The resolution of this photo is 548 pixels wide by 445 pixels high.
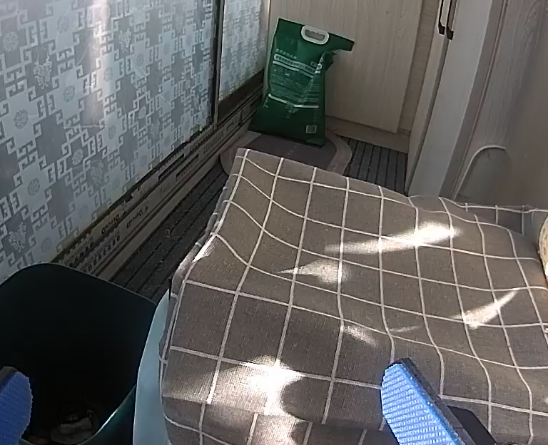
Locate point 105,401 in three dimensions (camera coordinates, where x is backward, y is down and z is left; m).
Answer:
(-0.610, 0.282, 0.258)

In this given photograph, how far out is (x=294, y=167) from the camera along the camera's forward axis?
403 millimetres

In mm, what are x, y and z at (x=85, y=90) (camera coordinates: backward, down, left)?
(-667, -228, 311)

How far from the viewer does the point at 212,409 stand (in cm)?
23.7

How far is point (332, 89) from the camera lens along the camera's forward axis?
1563mm

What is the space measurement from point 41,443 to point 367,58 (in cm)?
147.5

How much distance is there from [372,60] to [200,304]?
55.63 inches

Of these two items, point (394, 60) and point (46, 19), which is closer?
point (46, 19)

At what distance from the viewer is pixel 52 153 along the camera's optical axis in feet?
2.070

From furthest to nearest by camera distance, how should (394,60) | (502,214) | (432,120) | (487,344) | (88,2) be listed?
(394,60) → (432,120) → (88,2) → (502,214) → (487,344)

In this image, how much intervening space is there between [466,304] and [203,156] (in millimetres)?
1031

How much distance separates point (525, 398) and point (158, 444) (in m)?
0.269

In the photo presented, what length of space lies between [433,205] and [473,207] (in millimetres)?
54

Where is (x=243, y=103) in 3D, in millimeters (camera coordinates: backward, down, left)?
(-1527, -427, 101)

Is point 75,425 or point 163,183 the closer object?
point 75,425

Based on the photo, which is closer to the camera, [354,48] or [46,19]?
[46,19]

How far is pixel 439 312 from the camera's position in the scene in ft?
0.972

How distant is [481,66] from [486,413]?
0.554 m

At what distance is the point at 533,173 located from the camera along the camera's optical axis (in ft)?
1.519

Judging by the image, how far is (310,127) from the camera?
151.3 cm

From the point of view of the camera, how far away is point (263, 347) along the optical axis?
0.243 m

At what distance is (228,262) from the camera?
0.933ft

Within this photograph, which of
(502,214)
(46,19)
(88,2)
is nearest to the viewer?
(502,214)
